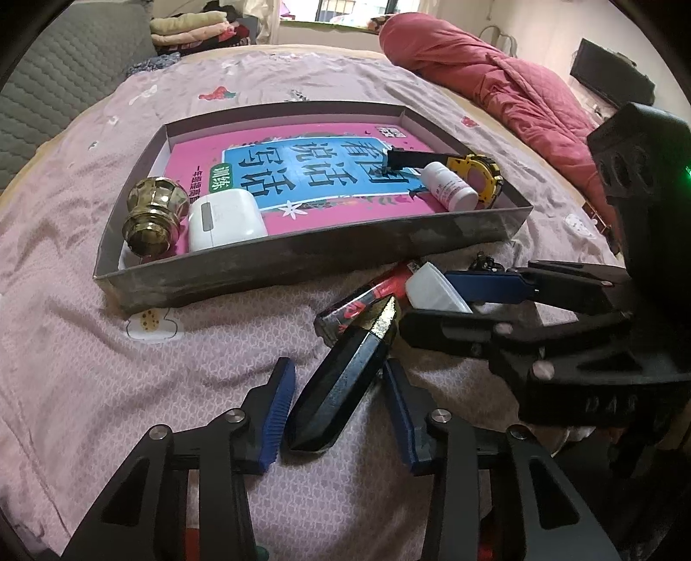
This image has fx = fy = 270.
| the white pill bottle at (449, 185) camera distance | 6.9 inches |
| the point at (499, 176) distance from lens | 6.9 inches |
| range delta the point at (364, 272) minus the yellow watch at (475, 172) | -1.3 inches |
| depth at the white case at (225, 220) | 5.0 inches |
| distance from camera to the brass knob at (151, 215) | 4.4 inches |
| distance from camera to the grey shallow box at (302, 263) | 5.3 inches |
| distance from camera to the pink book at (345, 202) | 7.0 inches |
